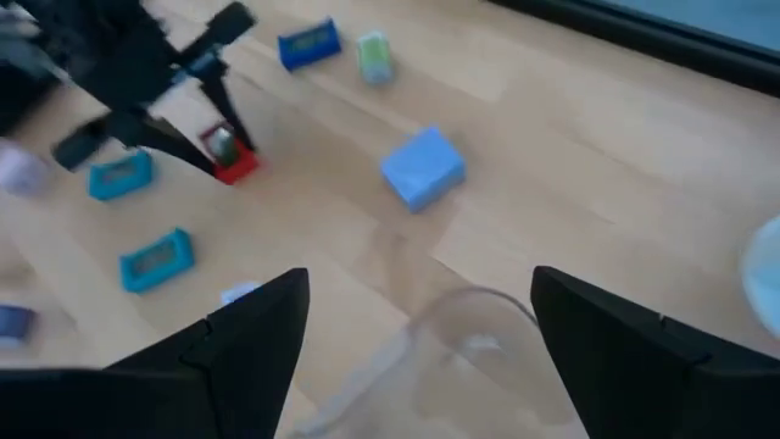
Does the extended centerline of the gripper come within 10mm of the block located at x=423, y=170?
=> no
How far should I advance the hand so its fingertips are level with the block located at x=423, y=170 in mm? Digits only.
=> 205
